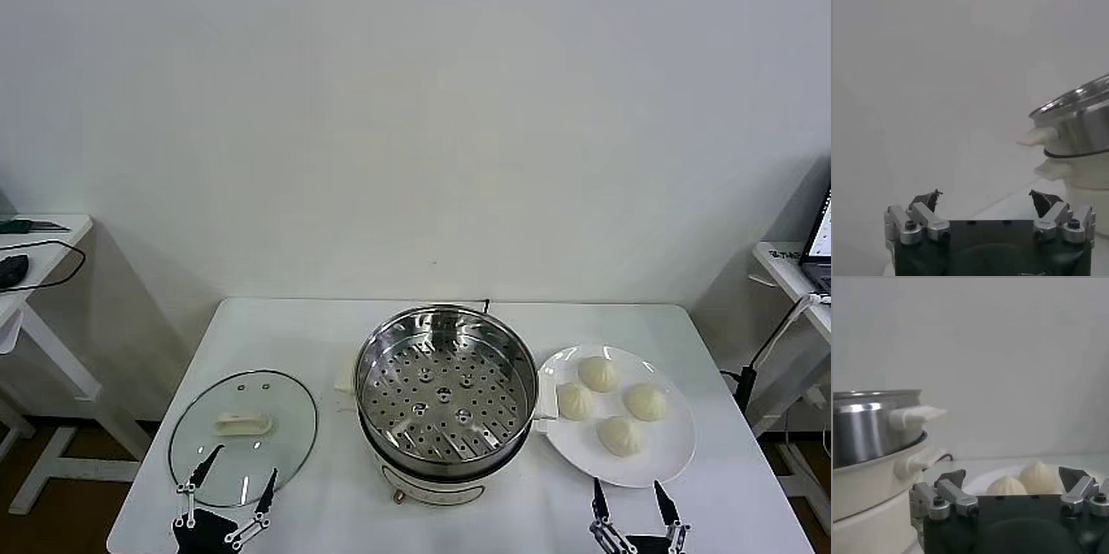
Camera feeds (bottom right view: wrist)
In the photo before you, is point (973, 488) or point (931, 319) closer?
point (973, 488)

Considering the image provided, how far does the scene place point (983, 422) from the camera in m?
0.727

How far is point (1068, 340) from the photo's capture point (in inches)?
27.33

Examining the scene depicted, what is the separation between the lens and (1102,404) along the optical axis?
723 mm

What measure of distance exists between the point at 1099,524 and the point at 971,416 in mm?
602

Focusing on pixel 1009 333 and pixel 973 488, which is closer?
pixel 973 488

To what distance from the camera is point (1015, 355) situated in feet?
2.291

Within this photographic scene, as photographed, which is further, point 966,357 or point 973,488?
point 966,357

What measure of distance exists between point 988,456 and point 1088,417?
1.090 feet

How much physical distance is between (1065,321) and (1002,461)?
44.2cm

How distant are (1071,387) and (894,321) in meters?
0.521

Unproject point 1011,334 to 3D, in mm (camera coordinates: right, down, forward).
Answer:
(113, -228, 688)

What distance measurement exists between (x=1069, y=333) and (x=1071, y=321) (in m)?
0.032

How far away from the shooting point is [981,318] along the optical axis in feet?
2.228

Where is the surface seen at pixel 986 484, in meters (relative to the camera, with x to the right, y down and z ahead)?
(0.033, 0.145, 0.522)

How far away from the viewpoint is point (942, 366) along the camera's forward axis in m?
0.699

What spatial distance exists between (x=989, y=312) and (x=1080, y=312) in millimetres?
267

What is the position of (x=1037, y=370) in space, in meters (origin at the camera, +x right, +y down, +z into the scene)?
(0.194, -0.133, 0.707)

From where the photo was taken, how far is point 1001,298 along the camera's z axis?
0.671 metres

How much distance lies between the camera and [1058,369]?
0.707 m

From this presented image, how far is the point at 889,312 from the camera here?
66.6 cm
